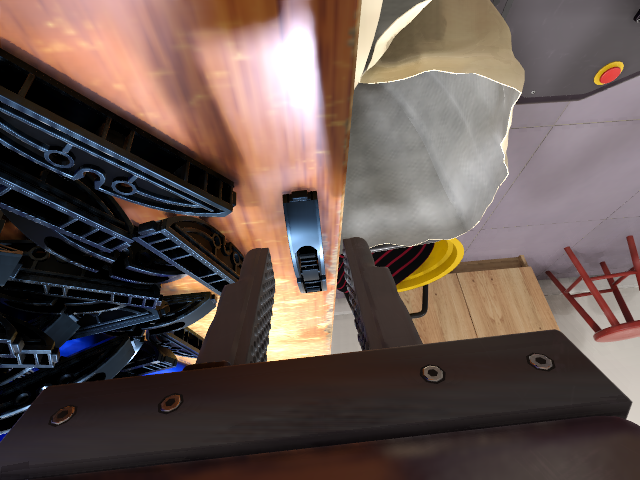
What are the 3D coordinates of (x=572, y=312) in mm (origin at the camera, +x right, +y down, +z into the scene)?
(1532, 440, 2155)

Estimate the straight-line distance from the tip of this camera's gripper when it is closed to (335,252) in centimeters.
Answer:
5.4

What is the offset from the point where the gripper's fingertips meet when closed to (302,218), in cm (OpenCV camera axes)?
(-0.3, -2.0, 0.0)

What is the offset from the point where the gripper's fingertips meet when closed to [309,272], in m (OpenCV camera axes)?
(0.000, 0.007, 0.026)

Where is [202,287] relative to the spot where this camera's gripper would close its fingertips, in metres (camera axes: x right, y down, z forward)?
(-0.074, 0.022, 0.075)

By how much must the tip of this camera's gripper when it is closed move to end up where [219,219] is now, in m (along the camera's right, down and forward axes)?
(-0.044, -0.020, 0.012)

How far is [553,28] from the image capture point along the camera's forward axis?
0.586 meters

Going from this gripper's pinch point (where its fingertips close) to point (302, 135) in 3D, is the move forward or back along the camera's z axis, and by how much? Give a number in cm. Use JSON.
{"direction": "back", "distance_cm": 2.8}

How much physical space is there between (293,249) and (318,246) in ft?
0.040

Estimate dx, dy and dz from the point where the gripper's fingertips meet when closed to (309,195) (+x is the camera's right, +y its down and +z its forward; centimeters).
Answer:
(0.1, -3.0, -0.1)

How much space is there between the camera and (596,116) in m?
1.113

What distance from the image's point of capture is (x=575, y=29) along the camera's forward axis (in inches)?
23.26

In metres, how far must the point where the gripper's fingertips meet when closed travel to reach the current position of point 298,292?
0.102

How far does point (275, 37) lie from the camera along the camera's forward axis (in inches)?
4.06

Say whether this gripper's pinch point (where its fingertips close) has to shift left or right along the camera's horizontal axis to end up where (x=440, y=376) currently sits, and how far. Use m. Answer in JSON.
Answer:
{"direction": "right", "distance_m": 0.028}

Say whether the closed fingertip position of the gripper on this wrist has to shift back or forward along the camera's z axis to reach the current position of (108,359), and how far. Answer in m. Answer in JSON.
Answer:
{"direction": "forward", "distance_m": 0.053}

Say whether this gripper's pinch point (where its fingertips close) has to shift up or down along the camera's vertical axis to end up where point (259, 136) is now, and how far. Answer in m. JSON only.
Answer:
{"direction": "up", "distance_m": 0.049}

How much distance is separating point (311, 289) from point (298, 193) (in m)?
0.071

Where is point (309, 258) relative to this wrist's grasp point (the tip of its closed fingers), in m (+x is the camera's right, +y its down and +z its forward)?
(0.000, -0.001, 0.017)

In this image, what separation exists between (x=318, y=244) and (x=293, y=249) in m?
0.012
